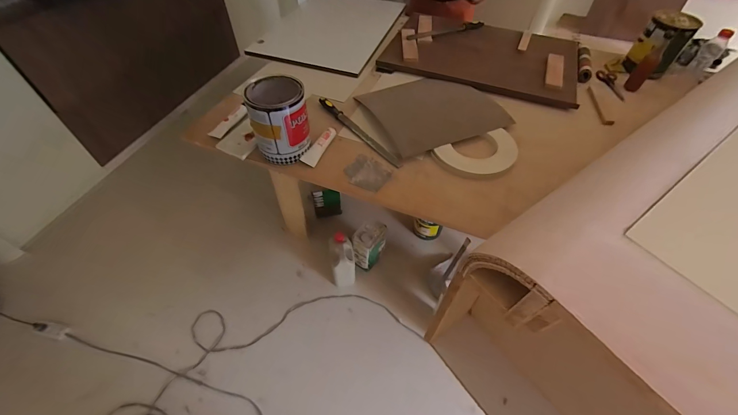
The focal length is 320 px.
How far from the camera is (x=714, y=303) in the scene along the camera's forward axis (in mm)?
310

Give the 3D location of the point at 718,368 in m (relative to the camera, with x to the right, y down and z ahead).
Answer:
(0.297, 0.136, 0.272)

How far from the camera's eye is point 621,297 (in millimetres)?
313

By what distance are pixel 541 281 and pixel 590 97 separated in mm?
1189

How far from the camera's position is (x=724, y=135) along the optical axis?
464mm

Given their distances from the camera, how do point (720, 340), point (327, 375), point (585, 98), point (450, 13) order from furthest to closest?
1. point (450, 13)
2. point (327, 375)
3. point (585, 98)
4. point (720, 340)

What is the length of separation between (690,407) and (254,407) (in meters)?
1.359

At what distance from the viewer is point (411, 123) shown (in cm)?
104.5

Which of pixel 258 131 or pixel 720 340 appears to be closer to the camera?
pixel 720 340

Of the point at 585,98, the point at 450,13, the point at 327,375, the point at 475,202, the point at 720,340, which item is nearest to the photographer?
the point at 720,340

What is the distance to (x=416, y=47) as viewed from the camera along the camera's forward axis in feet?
4.342

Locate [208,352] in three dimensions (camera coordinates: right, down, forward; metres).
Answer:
(-0.672, 0.609, 1.345)

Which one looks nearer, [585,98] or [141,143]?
[585,98]

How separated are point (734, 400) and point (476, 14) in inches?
78.08

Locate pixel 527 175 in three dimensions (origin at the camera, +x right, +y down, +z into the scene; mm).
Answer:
(475, -95, 958)

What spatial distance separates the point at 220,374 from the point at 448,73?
1.508 meters

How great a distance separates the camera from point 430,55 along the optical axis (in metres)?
1.311

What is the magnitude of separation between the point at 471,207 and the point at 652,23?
1112 mm

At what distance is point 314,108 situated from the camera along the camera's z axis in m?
1.071

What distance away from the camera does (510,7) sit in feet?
5.997

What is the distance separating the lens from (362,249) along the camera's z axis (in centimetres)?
147.5

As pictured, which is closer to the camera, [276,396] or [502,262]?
[502,262]

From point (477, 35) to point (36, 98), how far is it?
77.31 inches
